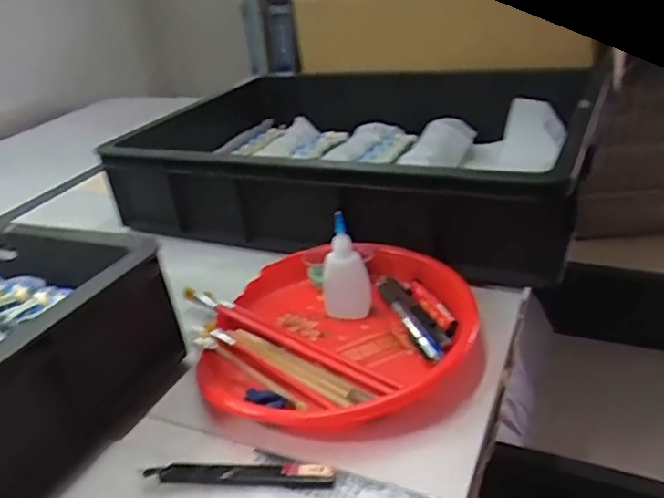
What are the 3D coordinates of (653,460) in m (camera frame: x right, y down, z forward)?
(0.473, 0.310, 0.843)

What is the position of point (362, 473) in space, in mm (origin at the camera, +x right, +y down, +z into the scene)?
(21, 158, 403)

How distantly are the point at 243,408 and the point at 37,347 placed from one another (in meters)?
0.153

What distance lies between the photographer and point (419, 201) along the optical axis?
553 mm

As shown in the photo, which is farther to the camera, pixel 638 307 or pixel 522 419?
pixel 638 307

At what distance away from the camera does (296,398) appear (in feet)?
1.512

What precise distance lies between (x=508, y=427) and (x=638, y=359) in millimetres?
292

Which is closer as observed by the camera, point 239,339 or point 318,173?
point 239,339

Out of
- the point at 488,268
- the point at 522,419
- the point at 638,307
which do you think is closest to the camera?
the point at 488,268

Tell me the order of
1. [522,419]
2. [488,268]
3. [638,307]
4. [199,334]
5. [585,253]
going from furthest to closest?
1. [585,253]
2. [638,307]
3. [522,419]
4. [488,268]
5. [199,334]

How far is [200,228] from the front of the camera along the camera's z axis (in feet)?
2.450

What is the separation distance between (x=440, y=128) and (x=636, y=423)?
1.727 ft

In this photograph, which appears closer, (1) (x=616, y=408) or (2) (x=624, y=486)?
(2) (x=624, y=486)

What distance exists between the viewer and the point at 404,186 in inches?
21.69

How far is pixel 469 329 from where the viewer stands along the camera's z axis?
50.1cm

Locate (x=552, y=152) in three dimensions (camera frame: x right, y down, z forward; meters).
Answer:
(0.312, -0.136, 0.811)

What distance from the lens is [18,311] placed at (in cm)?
50.0

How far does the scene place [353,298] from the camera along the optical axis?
0.538 meters

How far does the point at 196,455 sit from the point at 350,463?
4.64 inches

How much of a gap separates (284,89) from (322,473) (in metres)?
0.733

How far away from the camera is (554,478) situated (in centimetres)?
54.2

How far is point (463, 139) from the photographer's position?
2.848ft

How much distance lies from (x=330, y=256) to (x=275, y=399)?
0.145 m
